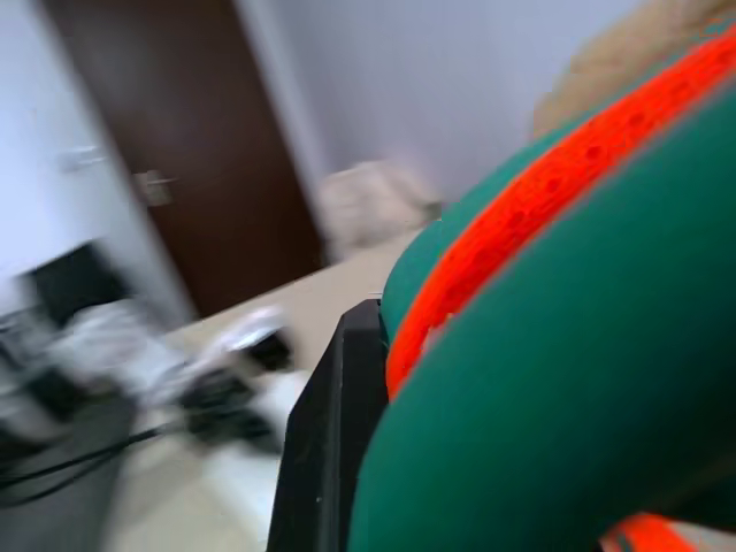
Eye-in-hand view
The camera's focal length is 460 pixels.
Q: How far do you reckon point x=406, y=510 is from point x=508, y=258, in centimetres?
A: approx. 3.3 centimetres
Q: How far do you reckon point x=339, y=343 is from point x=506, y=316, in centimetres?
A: approx. 3.4 centimetres
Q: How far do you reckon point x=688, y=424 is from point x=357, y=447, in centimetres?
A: approx. 3.9 centimetres
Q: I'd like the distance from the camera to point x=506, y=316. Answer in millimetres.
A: approx. 52 millimetres
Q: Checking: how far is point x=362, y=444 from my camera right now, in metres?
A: approx. 0.063 metres
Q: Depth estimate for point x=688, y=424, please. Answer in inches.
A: approx. 1.8 inches
